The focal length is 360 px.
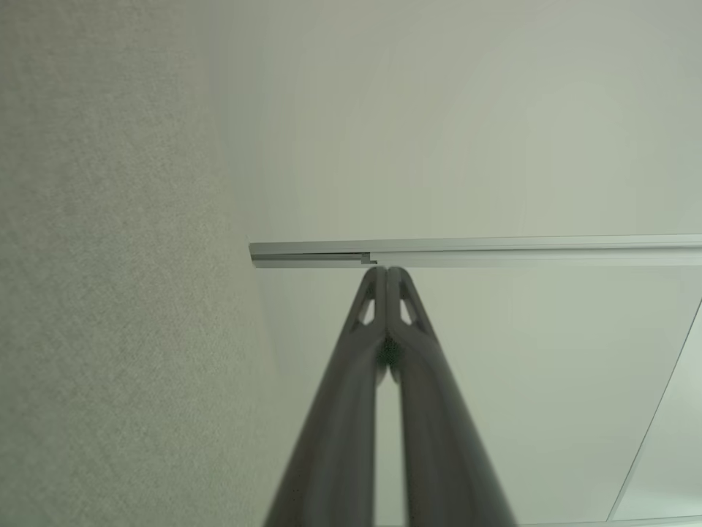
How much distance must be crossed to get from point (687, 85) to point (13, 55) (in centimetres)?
76.7

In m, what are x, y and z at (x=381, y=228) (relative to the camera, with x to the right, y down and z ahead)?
(0.058, -0.067, 0.663)

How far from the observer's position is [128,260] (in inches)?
8.44

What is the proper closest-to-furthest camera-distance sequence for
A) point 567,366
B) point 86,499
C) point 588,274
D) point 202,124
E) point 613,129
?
point 86,499
point 202,124
point 613,129
point 588,274
point 567,366

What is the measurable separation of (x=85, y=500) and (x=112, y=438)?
29 millimetres

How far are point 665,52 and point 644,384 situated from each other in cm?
69.8

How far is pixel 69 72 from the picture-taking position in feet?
0.573

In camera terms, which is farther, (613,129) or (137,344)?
(613,129)

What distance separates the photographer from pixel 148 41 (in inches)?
9.08

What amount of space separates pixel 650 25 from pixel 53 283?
0.738 m

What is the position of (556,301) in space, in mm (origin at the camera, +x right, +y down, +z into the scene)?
(415, 77, 678)

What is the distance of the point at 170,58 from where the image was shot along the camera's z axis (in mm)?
254

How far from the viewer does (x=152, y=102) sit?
9.23 inches

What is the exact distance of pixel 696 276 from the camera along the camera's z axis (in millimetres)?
619

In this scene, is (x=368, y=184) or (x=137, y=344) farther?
(x=368, y=184)

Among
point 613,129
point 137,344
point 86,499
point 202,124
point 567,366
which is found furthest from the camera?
point 567,366

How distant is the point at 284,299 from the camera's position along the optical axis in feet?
2.440

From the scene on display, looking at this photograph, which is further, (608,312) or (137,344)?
(608,312)

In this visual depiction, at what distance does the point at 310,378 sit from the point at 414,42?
706 mm

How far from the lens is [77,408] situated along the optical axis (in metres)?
0.181

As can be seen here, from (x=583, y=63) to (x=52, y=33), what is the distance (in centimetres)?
62.5

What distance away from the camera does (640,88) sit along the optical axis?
0.492m

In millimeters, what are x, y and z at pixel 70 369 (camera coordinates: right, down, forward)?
(-129, 49, 178)
